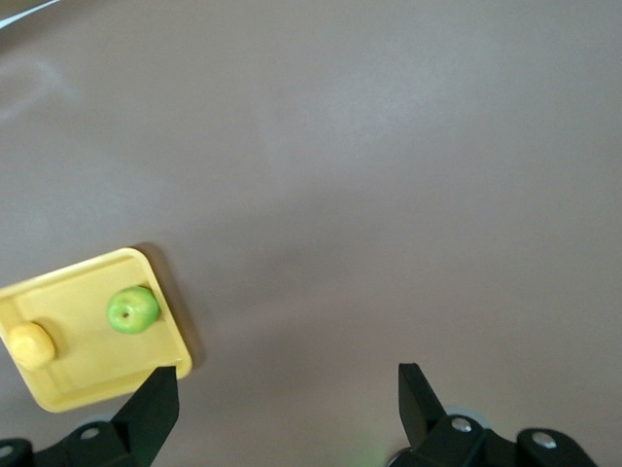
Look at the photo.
Input: Which of the surface at [553, 385] and the surface at [388, 53] is the camera farther from?
A) the surface at [553, 385]
B) the surface at [388, 53]
Output: A
Input: Less than 300 mm between the lens and the surface at [569, 232]?
A) Yes
B) No
Output: B
Input: Say the depth of the surface at [208, 122].
A) 621 mm
B) 1066 mm
Output: A
Input: Would you say the surface at [340, 365] sits under 300 mm away from the camera?
A) Yes
B) No
Output: B
Input: From where this photo was taken, how far away is the surface at [270, 348]?
A) 706 mm
B) 1245 mm
Output: A
Input: What is the depth value of the surface at [478, 383]?
A) 696 mm
B) 1586 mm
C) 1051 mm
D) 2395 mm
Output: A
Input: How far is the surface at [553, 385] away from the surface at [478, 383]?
A) 89 mm
B) 136 mm
Output: B
